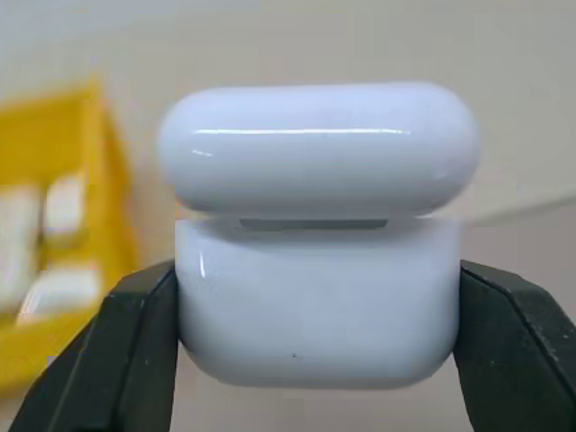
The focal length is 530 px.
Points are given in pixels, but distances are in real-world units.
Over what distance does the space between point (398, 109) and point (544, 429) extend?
47 millimetres

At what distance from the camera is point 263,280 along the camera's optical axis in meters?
0.086

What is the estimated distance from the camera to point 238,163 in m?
0.077

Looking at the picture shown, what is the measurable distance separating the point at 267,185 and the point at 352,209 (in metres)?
0.013

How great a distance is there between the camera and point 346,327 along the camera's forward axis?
8.5cm

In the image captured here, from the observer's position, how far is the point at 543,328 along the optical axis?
70mm

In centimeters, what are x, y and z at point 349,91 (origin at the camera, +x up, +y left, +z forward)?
(1.9, -0.9, 8.2)

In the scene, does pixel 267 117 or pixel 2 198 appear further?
pixel 2 198

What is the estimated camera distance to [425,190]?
78 mm

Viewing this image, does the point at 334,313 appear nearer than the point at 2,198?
Yes

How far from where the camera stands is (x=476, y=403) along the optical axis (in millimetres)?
82

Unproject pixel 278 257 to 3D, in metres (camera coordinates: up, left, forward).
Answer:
(-0.007, 0.002, 0.086)

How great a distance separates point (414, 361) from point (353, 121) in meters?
0.040

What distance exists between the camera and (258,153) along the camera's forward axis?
0.250ft

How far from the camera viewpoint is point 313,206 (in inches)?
3.13

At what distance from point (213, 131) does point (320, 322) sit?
0.114 ft

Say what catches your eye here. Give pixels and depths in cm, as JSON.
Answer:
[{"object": "white case", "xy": [318, 241], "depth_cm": 8.6}]

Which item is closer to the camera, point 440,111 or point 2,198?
point 440,111
